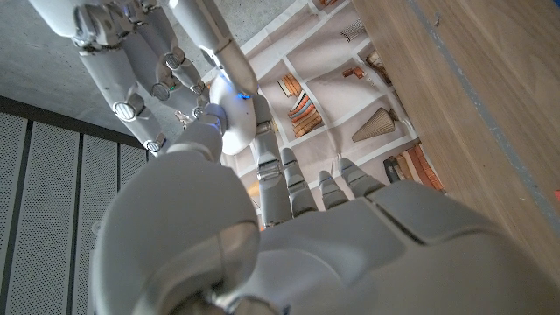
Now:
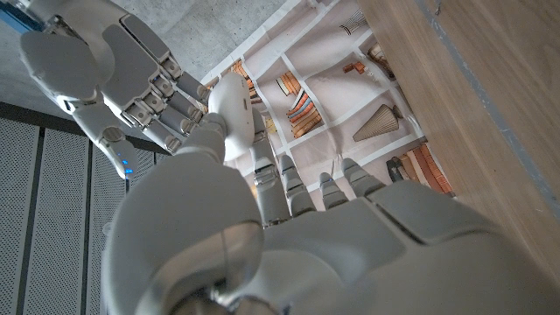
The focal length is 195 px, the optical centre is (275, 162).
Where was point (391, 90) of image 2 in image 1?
[388, 95]
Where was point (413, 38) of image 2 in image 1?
[411, 47]
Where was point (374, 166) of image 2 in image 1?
[371, 165]
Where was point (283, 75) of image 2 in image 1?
[285, 77]
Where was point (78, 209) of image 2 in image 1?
[66, 206]
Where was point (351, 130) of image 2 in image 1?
[350, 131]
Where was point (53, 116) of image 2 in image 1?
[43, 109]
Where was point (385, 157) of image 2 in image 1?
[382, 156]
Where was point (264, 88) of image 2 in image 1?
[266, 89]
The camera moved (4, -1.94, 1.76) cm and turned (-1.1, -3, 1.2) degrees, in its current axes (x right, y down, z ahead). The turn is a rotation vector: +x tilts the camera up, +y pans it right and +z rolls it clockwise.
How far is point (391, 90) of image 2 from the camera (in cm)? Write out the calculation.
In image 1: (388, 95)
Lens distortion: small
Corrected for the turn = (388, 95) rotated by (1.1, 3, -1.2) degrees = (401, 86)
Shift in x = 401 - 391 = 10 px
Pixels from centre = 401 - 275 = 126 px
Depth = (focal length * move right - pixels from centre * move ahead) / shift = (195 * 4 - 126 * 1.76) / 10 = (780 - 221.76) / 10 = 558.24 / 10 = 55.8 cm
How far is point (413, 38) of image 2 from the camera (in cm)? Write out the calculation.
In image 1: (411, 47)
Lens distortion: small, but non-square pixels can throw off triangulation
Depth by eye ≈ 37.7 cm
